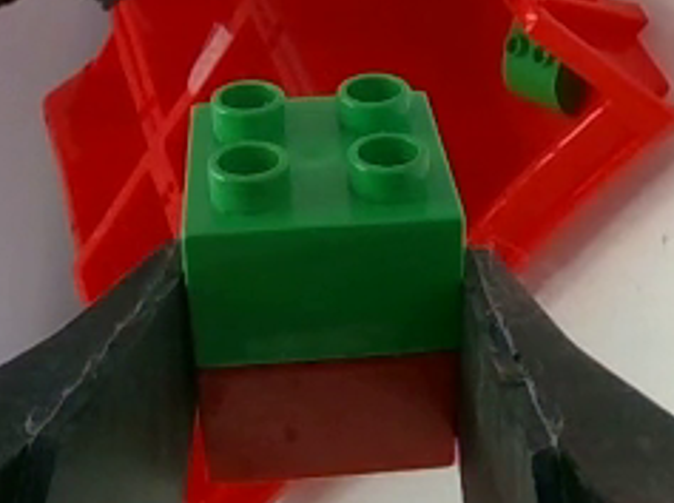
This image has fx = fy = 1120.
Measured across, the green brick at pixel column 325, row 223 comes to 3 centimetres.
